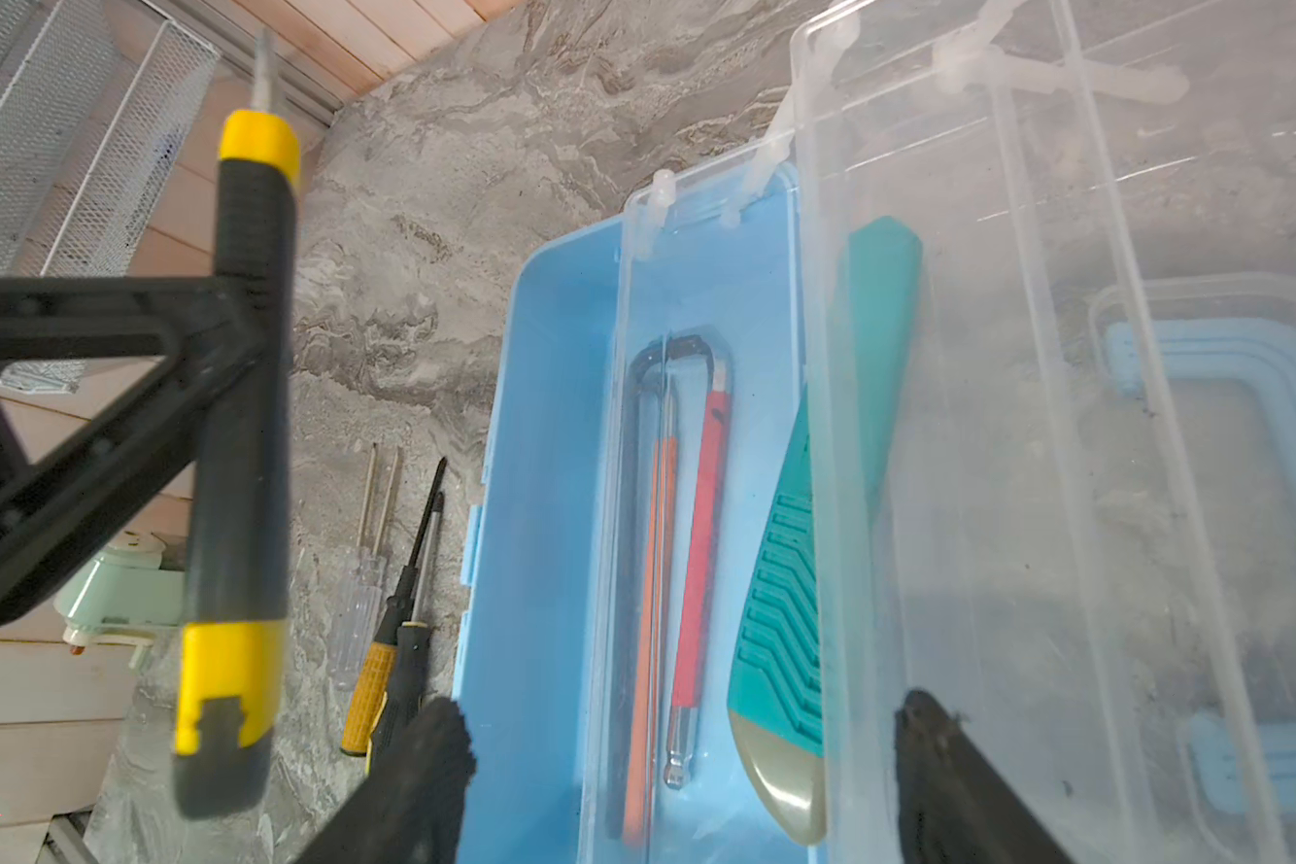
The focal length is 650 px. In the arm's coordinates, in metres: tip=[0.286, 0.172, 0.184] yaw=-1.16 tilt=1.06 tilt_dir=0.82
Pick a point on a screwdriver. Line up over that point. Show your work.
Screwdriver: at (230, 607)
Going straight down, the gripper lands at: (819, 722)
Error right in the picture ≈ -0.074 m
Error up in the picture ≈ 0.019 m
Picture right, in the arm's axes = (cos(yaw), sin(yaw)) = (cos(-1.16), sin(-1.16)) = (0.399, -0.917)
Picture up, in the arm's axes = (-sin(yaw), cos(yaw)) = (0.917, 0.399)
Move = error right × picture right + error up × picture up = -0.074 × (0.399, -0.917) + 0.019 × (0.917, 0.399) = (-0.012, 0.075) m
Goal = tip + move = (0.286, 0.172) + (-0.012, 0.075) = (0.274, 0.247) m
Distance to move = √((-0.012)² + 0.075²) = 0.076 m
Lined up before the move (within 0.02 m)? 0.076 ≥ 0.02, so no
